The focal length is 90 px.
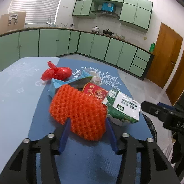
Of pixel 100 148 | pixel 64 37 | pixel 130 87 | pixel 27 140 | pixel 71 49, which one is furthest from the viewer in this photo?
pixel 71 49

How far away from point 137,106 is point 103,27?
2942mm

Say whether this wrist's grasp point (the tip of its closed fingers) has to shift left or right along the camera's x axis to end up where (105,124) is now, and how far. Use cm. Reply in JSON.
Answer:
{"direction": "right", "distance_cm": 2.5}

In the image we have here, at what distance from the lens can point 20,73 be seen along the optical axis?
25.1cm

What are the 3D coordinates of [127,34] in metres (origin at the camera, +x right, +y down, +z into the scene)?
(1.076, -1.723, 2.009)

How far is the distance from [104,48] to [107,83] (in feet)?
6.92

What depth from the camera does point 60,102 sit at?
14.1cm

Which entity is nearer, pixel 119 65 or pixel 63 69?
pixel 63 69

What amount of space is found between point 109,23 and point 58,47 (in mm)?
1773

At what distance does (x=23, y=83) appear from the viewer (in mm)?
215

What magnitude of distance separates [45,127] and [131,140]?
0.478 feet

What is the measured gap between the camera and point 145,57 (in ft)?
5.56

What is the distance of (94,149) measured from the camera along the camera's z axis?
0.13m

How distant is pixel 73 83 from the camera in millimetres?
203

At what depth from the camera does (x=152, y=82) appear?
2267 millimetres

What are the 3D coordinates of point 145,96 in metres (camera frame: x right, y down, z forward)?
(0.978, 0.075, 1.377)

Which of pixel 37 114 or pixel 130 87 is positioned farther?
pixel 130 87

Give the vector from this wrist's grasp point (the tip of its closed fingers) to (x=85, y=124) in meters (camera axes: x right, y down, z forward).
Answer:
(-0.003, 0.008, -0.002)

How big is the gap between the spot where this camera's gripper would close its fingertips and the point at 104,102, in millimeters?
36

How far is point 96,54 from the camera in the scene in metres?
2.28

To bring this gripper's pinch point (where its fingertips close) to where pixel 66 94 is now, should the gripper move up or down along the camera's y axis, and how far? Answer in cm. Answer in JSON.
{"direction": "up", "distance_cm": 3.7}

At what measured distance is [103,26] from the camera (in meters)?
2.17

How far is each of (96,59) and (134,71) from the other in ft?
3.59

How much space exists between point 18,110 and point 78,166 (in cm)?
17.3

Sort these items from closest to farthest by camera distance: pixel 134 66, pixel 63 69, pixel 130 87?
1. pixel 63 69
2. pixel 130 87
3. pixel 134 66

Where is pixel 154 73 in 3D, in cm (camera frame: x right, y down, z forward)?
(195.8, -59.7, 213.8)

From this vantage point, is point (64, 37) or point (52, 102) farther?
point (64, 37)
